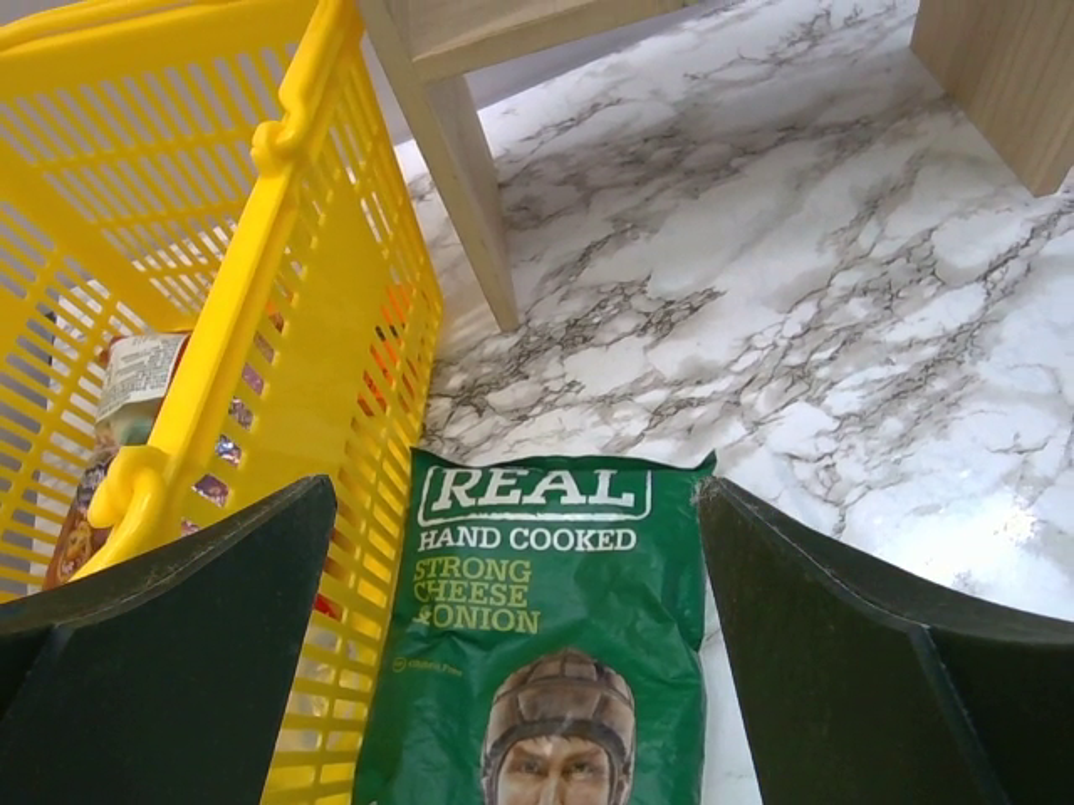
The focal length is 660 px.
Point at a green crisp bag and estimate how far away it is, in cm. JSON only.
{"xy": [542, 683], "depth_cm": 31.7}
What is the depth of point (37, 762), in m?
0.065
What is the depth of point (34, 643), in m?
0.063
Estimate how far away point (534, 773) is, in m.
0.293
